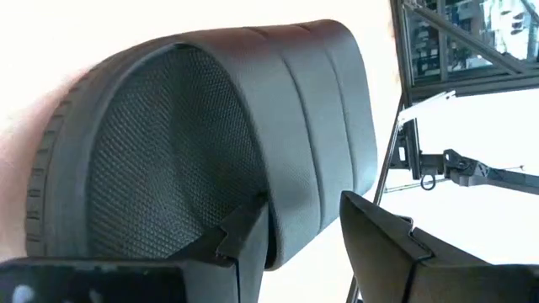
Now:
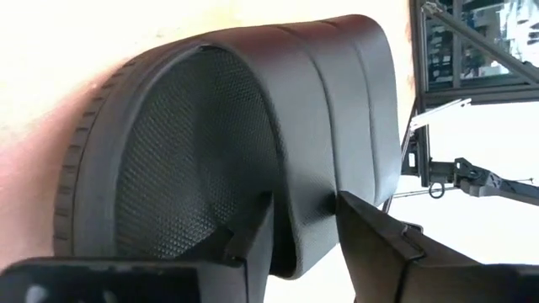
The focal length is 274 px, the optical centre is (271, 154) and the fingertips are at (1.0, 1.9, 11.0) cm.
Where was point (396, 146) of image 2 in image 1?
[368, 141]
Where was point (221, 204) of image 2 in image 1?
[201, 204]
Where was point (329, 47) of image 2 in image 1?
[301, 49]
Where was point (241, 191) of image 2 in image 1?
[222, 190]
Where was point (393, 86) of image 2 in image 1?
[365, 86]
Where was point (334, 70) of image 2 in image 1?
[307, 71]
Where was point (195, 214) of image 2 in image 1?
[176, 213]
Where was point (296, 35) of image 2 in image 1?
[268, 37]
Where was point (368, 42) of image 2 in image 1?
[338, 45]
